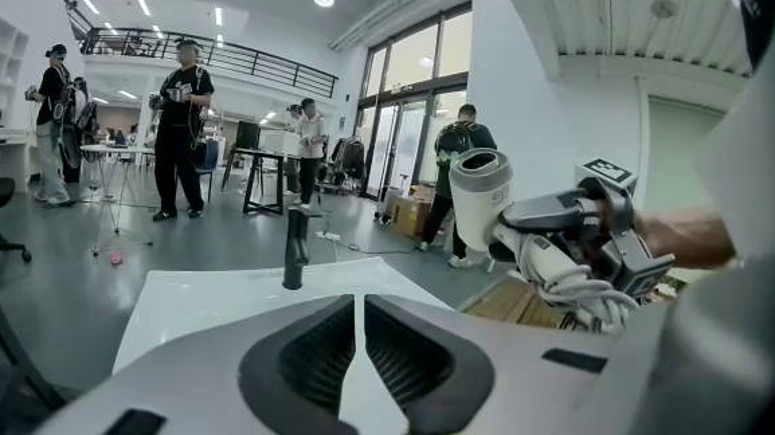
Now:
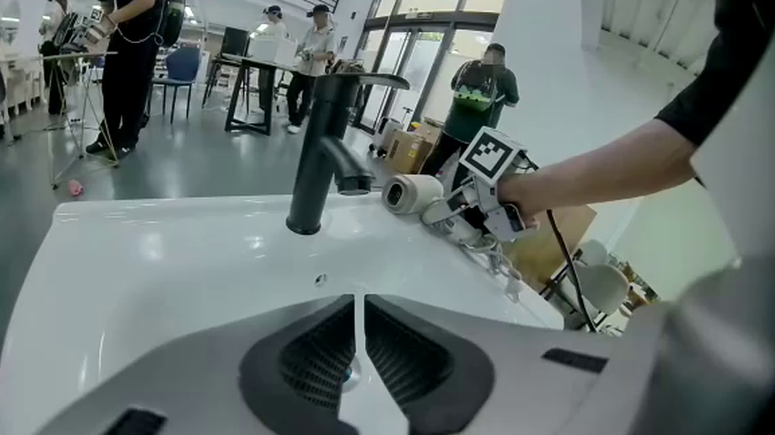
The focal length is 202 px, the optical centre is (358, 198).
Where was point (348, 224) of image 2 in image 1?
[321, 284]
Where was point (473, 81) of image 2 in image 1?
[449, 144]
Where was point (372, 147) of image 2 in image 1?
[377, 214]
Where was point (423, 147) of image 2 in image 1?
[422, 208]
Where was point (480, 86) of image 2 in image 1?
[456, 147]
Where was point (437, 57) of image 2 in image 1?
[423, 123]
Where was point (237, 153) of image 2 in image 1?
[253, 233]
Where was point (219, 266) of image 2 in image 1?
[246, 304]
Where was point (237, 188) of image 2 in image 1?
[254, 264]
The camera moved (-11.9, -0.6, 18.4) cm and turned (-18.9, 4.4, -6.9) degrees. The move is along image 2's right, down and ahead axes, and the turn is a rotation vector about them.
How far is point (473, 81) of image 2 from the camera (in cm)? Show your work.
Match in image 1: (449, 144)
Lens distortion: too large to triangulate
Estimated depth ≈ 129.9 cm
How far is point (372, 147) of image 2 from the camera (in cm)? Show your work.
Match in image 1: (377, 214)
Lens distortion: small
Corrected for the turn = (377, 214) rotated by (18.9, -4.4, 6.9) degrees = (364, 148)
Disparity in x = 364 - 372 = -8 px, too small to triangulate
Estimated depth ≈ 292.2 cm
